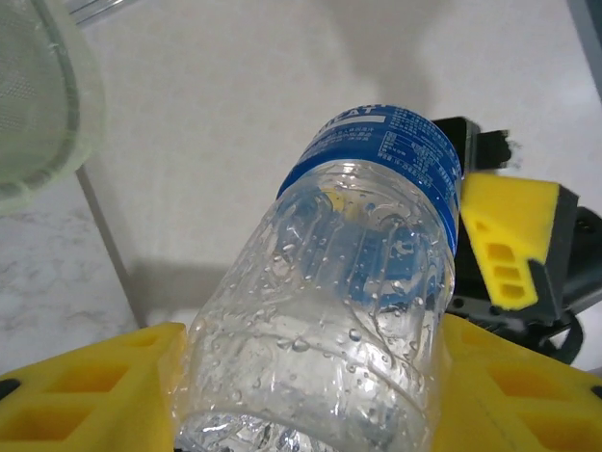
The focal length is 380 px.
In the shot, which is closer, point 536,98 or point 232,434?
point 232,434

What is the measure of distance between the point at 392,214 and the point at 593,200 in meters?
0.758

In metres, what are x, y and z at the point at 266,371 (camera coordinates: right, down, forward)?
(-0.007, 0.029, 0.074)

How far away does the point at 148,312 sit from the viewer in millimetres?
765

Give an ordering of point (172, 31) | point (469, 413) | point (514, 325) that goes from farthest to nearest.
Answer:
1. point (172, 31)
2. point (514, 325)
3. point (469, 413)

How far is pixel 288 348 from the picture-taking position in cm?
7.5

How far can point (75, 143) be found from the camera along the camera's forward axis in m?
0.257

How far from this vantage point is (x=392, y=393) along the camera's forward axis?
0.073 m

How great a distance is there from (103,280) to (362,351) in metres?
0.697

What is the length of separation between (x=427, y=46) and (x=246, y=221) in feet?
1.517

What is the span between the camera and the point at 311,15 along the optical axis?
691 mm

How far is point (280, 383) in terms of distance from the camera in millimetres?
73

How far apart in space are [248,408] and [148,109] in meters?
0.774

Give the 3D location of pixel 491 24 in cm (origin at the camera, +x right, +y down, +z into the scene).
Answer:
(33.7, -35.5, 66.0)

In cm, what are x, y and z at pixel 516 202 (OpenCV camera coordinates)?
(8.4, -0.9, 14.6)

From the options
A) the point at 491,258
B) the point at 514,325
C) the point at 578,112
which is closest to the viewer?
the point at 491,258

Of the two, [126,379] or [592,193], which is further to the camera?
[592,193]

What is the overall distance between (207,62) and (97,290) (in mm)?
464

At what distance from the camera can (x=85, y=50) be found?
0.298 m

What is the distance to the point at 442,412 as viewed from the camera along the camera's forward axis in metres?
0.076

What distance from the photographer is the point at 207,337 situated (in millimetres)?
87

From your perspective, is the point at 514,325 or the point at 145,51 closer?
the point at 514,325
